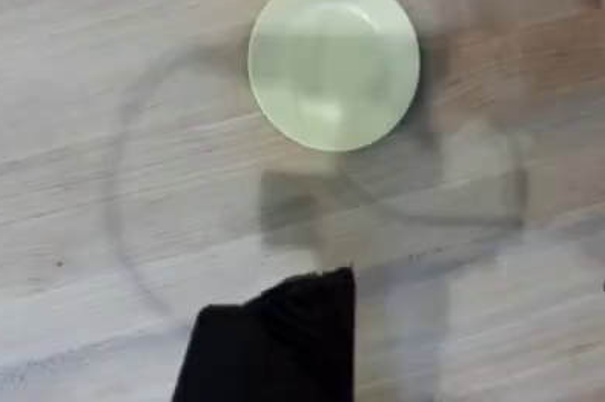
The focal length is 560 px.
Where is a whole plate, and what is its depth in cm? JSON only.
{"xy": [332, 62], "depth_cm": 37.7}
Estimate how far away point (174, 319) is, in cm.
41.3
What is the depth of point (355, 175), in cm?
40.1
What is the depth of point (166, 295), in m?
0.408
